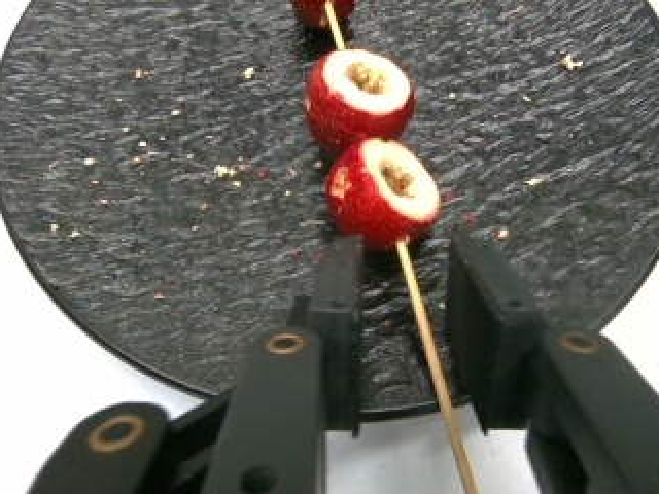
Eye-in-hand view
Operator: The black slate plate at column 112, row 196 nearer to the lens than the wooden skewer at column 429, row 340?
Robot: No
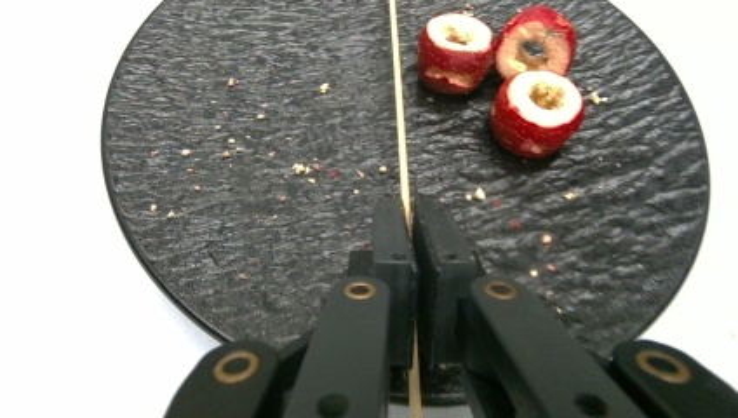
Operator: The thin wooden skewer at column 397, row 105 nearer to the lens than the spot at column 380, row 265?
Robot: No
